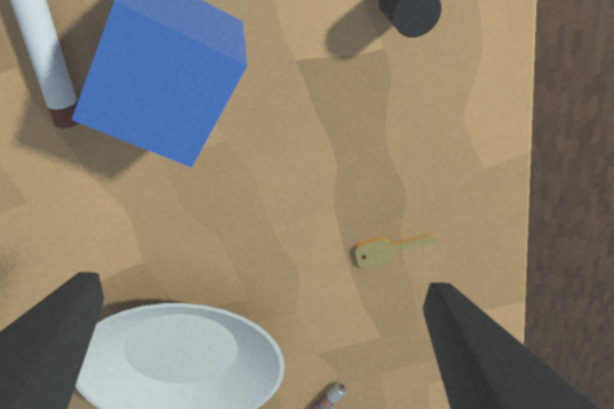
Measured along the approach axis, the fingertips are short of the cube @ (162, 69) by 0.110 meters.
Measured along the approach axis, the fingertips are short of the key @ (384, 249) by 0.171 meters.
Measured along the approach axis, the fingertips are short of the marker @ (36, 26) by 0.142 meters.
